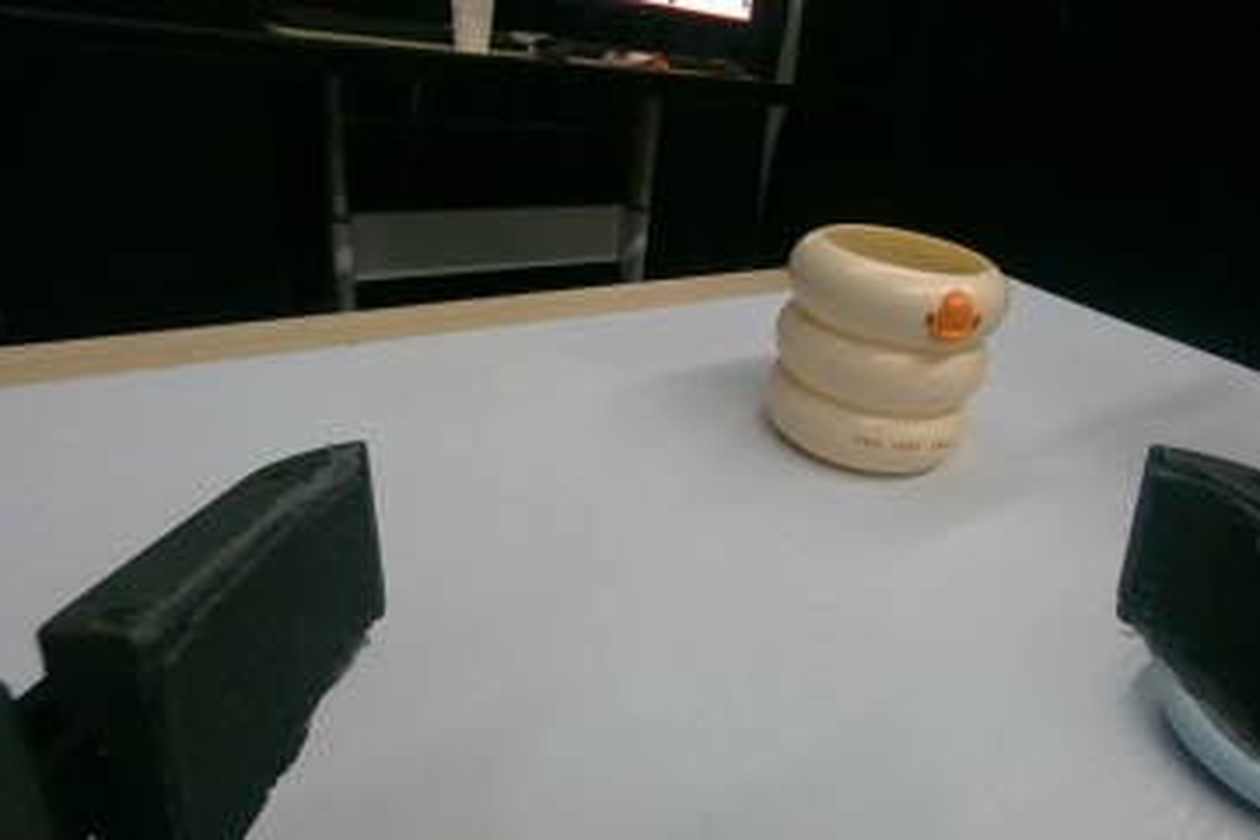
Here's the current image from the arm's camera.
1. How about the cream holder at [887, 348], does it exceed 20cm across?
No.
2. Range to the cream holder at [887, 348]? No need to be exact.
33cm.
